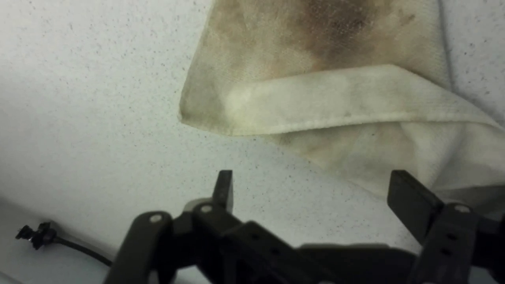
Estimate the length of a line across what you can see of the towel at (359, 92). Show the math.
Actual size ≈ 20.7 cm
Opposite edges: (187, 76), (473, 104)
Size in pixels = √((473 − 187)² + (104 − 76)²) = 287 px
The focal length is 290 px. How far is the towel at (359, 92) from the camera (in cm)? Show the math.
Depth = focal length × actual size / size in pixels = 290 × 20.7 / 287 = 20.9 cm
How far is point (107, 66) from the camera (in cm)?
30.3
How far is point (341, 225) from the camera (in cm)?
30.0
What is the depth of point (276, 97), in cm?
22.6
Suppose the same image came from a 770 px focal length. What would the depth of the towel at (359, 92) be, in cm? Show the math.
Depth = focal length × actual size / size in pixels = 770 × 20.7 / 287 = 55.5 cm
